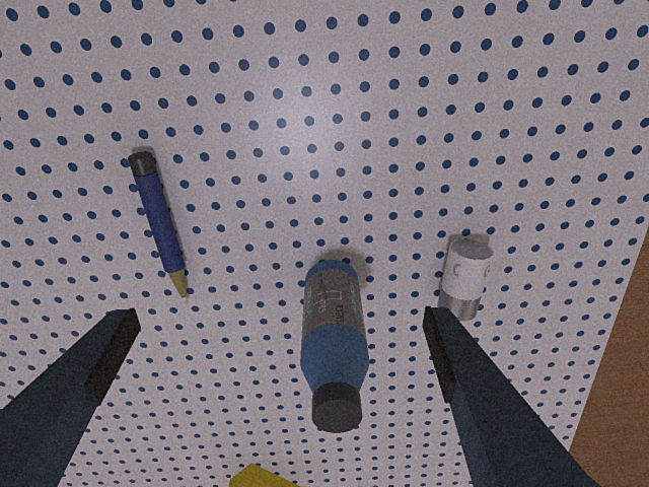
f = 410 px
Give the depth of the marker located at (159, 218) relative to the camera. Answer in m. -> 0.311 m
Need the camera-distance difference: the battery located at (464, 277) minus the bottle located at (334, 345). Answer in m. -> 0.058 m
Find which of the spot at pixel (309, 251) and the spot at pixel (576, 456) lies farther from the camera. -> the spot at pixel (576, 456)
Who's closer to the camera, the spot at pixel (124, 234) or the spot at pixel (105, 22)? -> the spot at pixel (105, 22)
What distance separates the spot at pixel (16, 81) from the camera? Answer in m. -> 0.277 m
